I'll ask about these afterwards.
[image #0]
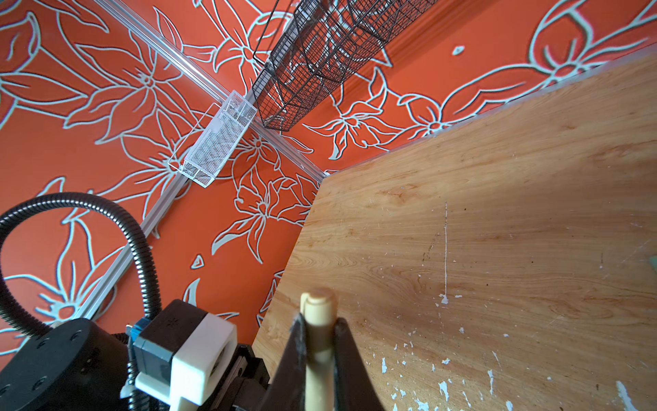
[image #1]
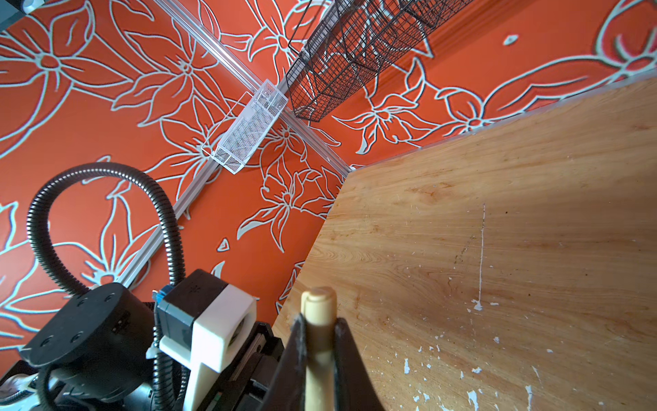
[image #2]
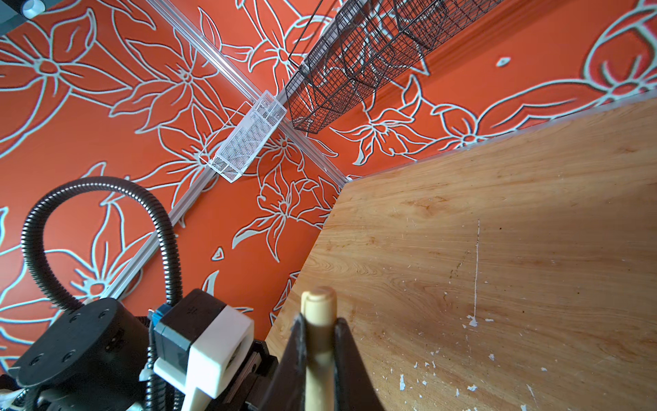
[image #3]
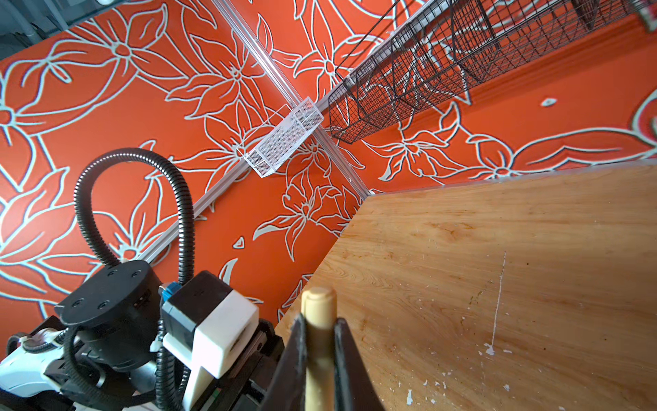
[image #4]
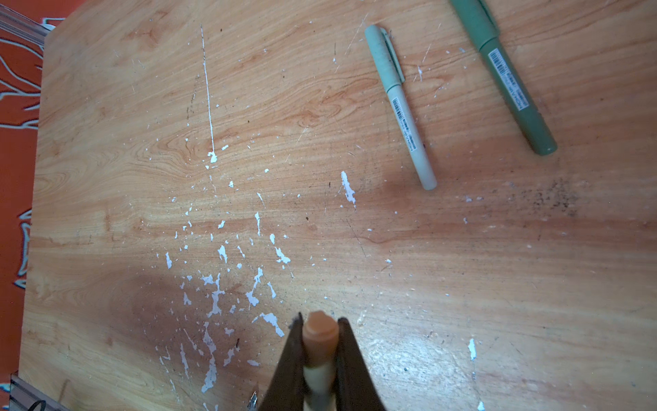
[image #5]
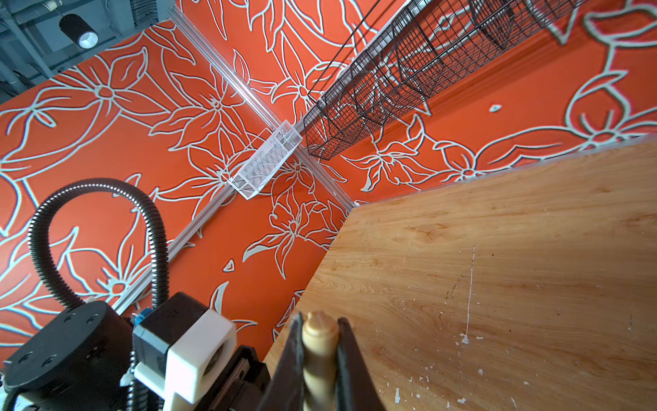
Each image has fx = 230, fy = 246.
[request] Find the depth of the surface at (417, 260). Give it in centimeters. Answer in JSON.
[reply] {"value_cm": 54.3}
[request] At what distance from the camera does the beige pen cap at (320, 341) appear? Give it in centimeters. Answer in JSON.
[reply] {"value_cm": 7.5}
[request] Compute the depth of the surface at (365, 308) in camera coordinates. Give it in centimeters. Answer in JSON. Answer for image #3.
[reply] {"value_cm": 55.2}
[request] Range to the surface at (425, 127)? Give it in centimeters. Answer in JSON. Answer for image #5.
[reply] {"value_cm": 59.8}
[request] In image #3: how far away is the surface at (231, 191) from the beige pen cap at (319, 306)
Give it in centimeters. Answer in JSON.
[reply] {"value_cm": 72.9}
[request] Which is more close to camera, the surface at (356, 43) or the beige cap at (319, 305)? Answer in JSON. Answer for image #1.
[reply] {"value": "beige cap at (319, 305)"}
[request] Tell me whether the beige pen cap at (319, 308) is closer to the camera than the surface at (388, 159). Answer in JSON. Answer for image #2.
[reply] {"value": true}
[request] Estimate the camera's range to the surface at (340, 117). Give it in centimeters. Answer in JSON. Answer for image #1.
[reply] {"value_cm": 76.9}
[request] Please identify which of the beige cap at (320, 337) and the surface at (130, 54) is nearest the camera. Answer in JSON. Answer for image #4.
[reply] {"value": "beige cap at (320, 337)"}
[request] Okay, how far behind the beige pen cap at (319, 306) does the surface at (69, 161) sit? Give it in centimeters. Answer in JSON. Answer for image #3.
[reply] {"value_cm": 48.7}
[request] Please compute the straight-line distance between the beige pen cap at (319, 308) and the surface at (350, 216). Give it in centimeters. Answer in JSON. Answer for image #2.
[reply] {"value_cm": 69.2}
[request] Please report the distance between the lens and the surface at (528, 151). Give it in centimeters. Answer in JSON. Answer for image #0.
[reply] {"value_cm": 37.3}
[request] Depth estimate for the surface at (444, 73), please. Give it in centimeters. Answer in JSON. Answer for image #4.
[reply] {"value_cm": 17.7}
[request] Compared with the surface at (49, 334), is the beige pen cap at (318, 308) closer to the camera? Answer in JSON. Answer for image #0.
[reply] {"value": true}
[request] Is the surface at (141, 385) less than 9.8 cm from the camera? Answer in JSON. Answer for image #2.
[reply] {"value": false}
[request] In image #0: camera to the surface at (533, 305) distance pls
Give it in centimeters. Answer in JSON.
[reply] {"value_cm": 27.5}
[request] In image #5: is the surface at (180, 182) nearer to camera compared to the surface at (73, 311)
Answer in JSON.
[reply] {"value": false}
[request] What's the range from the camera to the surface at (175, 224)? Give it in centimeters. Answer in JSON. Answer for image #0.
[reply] {"value_cm": 68.6}
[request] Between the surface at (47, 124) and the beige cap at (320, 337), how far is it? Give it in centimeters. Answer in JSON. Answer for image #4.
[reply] {"value_cm": 76.8}
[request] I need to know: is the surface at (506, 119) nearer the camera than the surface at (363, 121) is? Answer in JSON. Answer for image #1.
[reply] {"value": true}
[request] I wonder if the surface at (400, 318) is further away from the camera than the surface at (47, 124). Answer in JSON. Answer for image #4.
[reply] {"value": false}
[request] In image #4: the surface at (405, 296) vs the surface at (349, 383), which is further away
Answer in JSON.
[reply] {"value": "surface at (405, 296)"}
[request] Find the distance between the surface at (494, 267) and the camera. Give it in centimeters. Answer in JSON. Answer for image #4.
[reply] {"value_cm": 15.5}
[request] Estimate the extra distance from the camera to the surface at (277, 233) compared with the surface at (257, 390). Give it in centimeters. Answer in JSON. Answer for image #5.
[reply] {"value_cm": 69.3}
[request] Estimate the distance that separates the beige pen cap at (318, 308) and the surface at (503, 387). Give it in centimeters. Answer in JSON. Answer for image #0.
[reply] {"value_cm": 31.7}
